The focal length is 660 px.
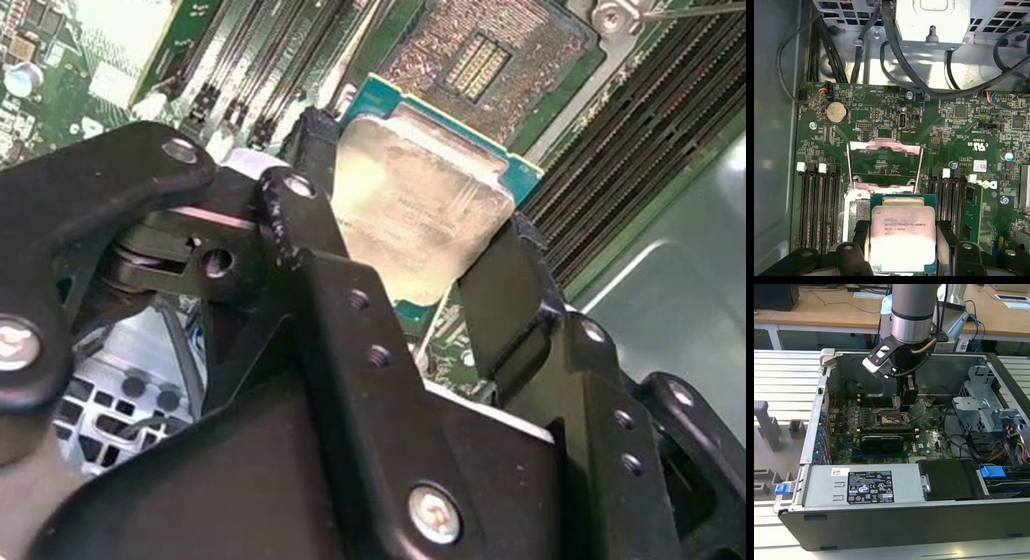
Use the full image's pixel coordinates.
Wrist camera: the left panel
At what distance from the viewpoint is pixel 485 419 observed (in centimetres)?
9.0

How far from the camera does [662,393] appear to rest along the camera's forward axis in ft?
0.368

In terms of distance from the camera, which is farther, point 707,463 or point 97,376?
point 97,376

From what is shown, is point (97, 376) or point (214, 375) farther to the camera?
point (97, 376)

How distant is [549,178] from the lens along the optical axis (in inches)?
8.92

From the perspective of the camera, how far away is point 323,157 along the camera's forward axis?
0.124 metres

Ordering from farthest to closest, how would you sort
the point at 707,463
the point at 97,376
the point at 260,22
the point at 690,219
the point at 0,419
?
the point at 97,376, the point at 690,219, the point at 260,22, the point at 707,463, the point at 0,419

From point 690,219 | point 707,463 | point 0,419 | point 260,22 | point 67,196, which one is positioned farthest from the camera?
point 690,219

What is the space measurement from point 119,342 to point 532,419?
0.743 feet

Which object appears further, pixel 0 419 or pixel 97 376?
pixel 97 376

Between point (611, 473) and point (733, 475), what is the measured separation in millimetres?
30

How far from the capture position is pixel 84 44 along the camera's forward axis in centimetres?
19.8

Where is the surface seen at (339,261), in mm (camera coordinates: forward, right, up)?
(92, -5, 3)

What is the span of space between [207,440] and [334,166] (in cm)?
6.9

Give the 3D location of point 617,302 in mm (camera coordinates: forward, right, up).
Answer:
(242, 90, -8)

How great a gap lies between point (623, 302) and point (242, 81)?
0.154 metres

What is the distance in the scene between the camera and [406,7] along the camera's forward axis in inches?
7.51

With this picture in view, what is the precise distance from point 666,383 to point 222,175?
0.085 meters

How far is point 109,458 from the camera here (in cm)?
27.7

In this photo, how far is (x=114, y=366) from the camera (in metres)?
0.296

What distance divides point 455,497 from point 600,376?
0.163 ft

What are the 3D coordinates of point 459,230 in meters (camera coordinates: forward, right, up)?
(0.147, 0.019, 0.011)

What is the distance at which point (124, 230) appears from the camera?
3.75 inches
